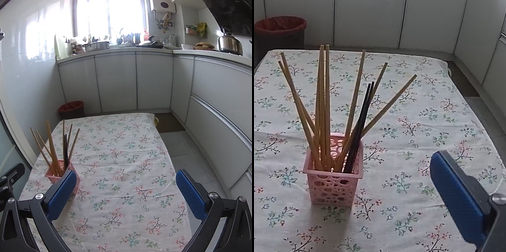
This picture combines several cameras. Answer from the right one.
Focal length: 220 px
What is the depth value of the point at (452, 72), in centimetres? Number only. 137.4
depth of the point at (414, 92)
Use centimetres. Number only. 59.4
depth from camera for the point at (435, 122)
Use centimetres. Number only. 52.5
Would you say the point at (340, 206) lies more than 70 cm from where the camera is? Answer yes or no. no
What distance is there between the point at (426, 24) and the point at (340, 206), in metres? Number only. 1.190
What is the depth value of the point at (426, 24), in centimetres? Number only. 121.6
